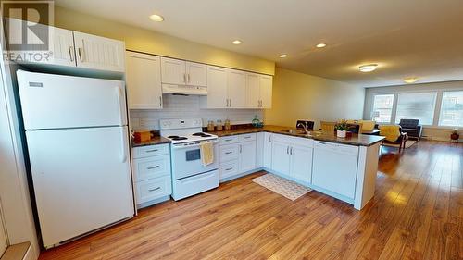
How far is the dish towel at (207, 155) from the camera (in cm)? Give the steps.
Opposite edges: (206, 142), (207, 165)
True span ≈ 36.8 cm
Span in pixels = sqrt((207 - 206)^2 + (165 - 142)^2) = 23 px
Focal length ≈ 180 px
Depth = focal length * true span / span in pixels = 180 * 36.8 / 23 = 288.0 cm
